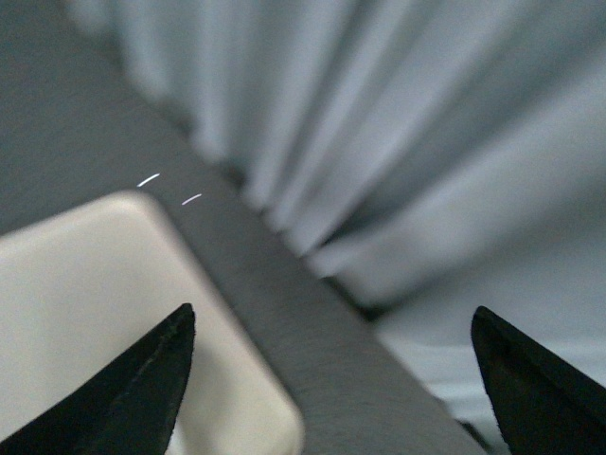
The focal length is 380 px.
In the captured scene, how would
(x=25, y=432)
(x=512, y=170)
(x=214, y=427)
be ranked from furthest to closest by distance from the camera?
(x=214, y=427), (x=512, y=170), (x=25, y=432)

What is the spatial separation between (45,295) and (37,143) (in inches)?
6.25

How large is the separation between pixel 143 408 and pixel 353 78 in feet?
0.888

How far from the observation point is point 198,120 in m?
0.437

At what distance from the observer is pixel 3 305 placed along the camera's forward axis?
0.971ft

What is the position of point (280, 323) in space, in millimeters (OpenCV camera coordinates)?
(-21, 85, 351)

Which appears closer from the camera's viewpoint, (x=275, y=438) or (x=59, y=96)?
(x=275, y=438)

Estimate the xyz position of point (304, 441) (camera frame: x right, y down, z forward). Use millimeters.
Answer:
(1, 173, 310)

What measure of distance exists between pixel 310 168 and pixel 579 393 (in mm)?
327

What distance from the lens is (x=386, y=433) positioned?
331 millimetres

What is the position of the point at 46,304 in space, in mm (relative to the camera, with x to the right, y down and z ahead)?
(-209, 59, 304)

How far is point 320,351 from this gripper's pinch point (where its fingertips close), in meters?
0.264

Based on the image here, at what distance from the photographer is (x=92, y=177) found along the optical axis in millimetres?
367

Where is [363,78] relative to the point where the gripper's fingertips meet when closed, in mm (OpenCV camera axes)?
(37, -137, 179)

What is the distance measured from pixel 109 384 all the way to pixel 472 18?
8.99 inches

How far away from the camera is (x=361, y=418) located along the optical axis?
0.331 metres

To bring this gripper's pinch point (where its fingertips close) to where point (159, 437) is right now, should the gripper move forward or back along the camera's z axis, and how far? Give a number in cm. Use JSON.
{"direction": "back", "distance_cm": 2.0}

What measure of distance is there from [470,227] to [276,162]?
0.696 feet

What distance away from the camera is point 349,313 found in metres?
0.375

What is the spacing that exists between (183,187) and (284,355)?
198 millimetres

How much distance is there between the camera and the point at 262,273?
1.213 feet

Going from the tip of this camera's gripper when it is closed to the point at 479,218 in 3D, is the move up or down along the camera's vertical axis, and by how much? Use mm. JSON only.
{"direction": "up", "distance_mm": 32}

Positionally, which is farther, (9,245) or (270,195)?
(270,195)

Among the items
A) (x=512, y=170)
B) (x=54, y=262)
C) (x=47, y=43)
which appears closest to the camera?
(x=512, y=170)

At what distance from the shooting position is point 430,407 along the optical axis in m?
0.354

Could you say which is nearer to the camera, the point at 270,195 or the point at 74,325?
the point at 74,325

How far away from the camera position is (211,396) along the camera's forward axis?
307 mm
